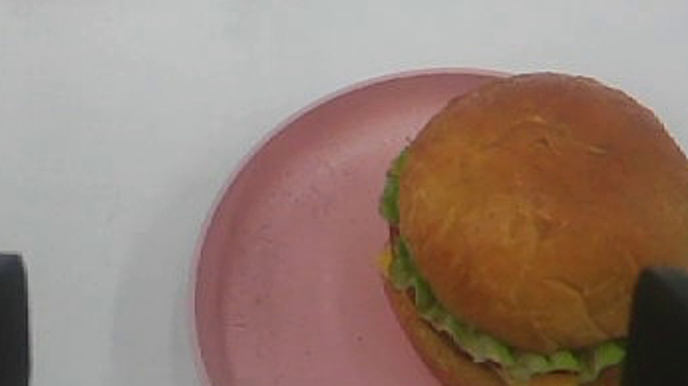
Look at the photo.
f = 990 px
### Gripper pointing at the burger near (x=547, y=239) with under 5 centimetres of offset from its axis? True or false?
false

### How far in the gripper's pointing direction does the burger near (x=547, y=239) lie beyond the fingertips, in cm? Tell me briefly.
16.7 centimetres forward.

